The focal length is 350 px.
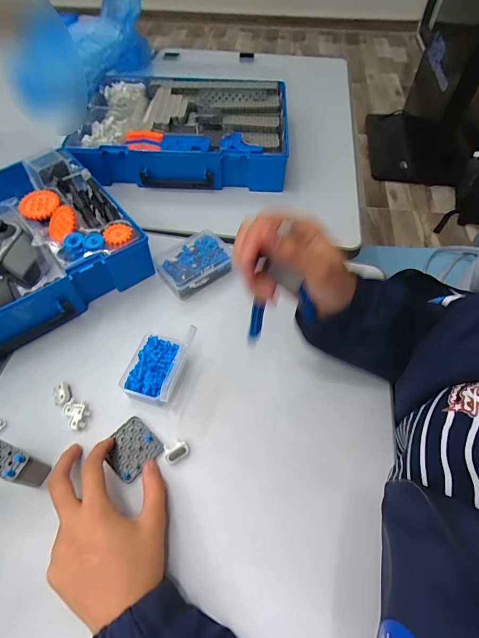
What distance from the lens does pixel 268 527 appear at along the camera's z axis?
324mm

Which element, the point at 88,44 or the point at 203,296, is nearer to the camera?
the point at 203,296

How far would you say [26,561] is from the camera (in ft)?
1.062

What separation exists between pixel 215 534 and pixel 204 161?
503 mm

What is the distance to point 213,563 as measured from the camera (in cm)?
30.7

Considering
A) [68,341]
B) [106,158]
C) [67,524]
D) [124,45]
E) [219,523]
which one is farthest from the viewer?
[124,45]

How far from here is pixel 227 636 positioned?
277 mm

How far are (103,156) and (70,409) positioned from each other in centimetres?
40.6

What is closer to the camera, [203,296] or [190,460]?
[190,460]

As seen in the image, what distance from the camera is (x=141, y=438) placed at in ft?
1.194

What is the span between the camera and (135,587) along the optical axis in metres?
0.262

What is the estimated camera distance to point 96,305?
46.4 cm

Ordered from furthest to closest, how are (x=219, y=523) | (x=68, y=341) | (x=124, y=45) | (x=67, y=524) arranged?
1. (x=124, y=45)
2. (x=68, y=341)
3. (x=219, y=523)
4. (x=67, y=524)

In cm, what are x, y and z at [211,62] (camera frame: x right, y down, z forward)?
(-7.3, -66.9, 91.0)

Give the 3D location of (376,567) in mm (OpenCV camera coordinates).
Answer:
(116, 211, 297)

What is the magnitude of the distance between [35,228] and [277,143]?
15.49 inches

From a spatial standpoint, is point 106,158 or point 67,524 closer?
point 67,524

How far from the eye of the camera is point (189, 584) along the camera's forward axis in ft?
0.978

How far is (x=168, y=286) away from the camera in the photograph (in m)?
0.476

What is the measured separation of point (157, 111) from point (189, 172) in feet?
0.591

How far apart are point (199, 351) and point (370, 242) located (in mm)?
1311

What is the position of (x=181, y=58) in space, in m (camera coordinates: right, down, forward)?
(-0.151, -0.679, 0.909)

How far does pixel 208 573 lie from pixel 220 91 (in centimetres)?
74.8
